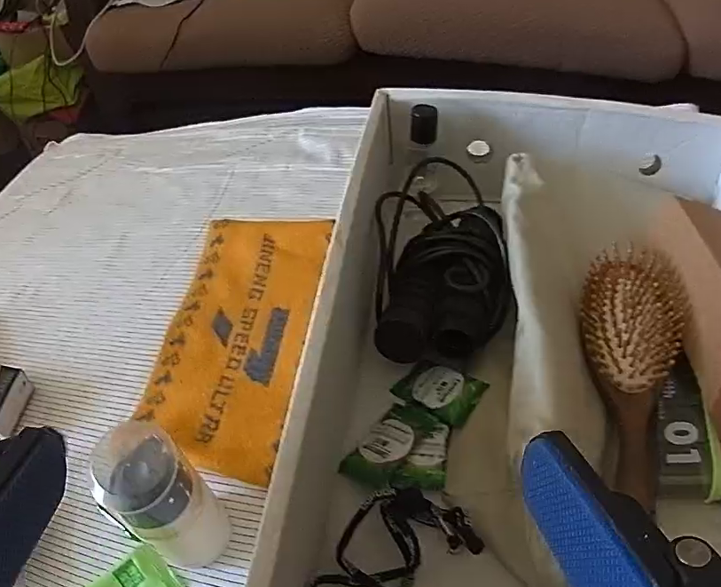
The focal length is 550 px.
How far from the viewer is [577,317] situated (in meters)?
0.306

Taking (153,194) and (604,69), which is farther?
(604,69)

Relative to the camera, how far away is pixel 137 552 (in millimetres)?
278

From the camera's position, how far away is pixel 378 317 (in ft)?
1.079

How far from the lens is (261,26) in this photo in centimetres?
94.5

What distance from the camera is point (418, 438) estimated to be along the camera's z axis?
12.10 inches

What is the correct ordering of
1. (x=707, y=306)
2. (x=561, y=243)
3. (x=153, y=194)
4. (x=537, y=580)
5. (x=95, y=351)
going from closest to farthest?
(x=537, y=580), (x=707, y=306), (x=561, y=243), (x=95, y=351), (x=153, y=194)

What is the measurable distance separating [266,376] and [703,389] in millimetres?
271

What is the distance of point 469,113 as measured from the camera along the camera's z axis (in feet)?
1.323

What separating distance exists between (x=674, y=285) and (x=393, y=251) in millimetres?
188

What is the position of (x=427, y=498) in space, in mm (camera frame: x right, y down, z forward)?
(39, 112, 284)

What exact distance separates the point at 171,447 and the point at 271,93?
0.945 meters

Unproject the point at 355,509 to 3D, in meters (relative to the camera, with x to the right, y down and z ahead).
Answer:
(-0.001, 0.117, 0.282)

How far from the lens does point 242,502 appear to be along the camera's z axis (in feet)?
0.997

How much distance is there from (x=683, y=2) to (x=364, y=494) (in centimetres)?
112.4

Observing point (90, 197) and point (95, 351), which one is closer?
point (95, 351)

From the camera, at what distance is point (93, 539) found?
0.938 feet

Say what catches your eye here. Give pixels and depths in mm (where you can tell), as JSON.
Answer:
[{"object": "wooden hairbrush", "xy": [633, 345], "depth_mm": 280}, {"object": "coiled black cable", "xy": [442, 282]}, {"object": "pale cloth bag", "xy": [540, 345], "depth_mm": 257}]
